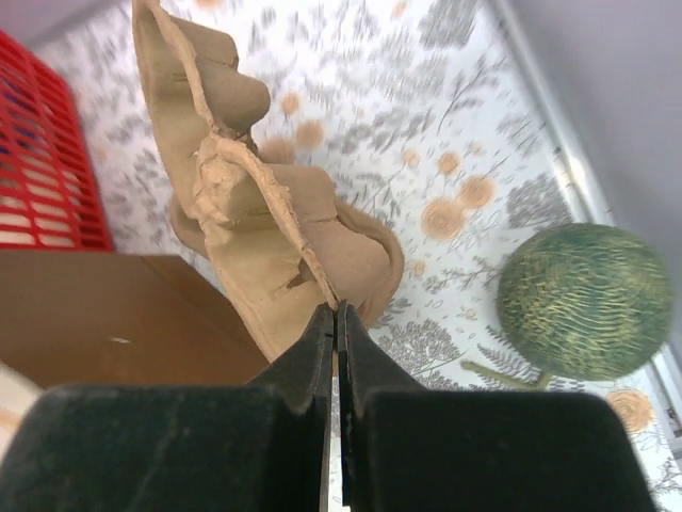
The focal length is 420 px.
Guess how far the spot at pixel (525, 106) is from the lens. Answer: Roughly 39.6 cm.
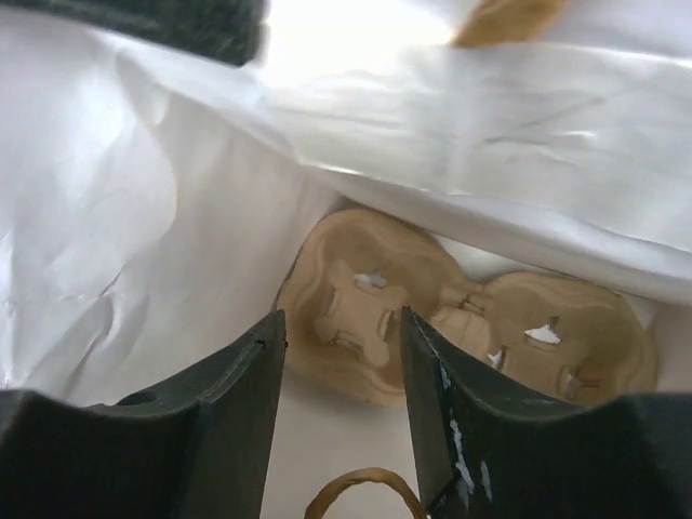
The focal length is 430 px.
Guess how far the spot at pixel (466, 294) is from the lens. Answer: Roughly 16.2 cm.
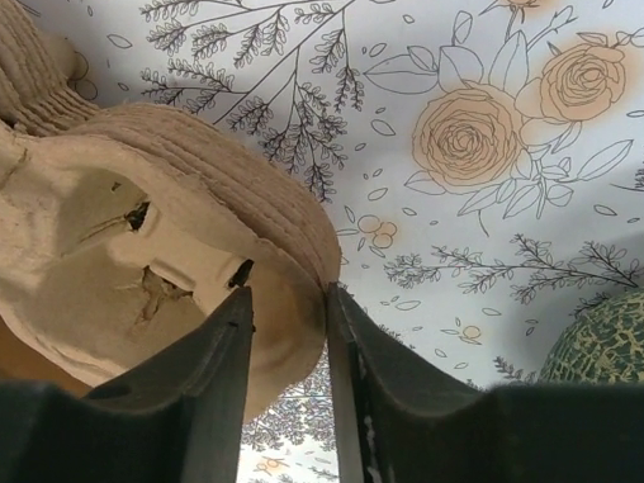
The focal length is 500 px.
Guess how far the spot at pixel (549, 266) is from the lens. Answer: Roughly 20.9 cm.
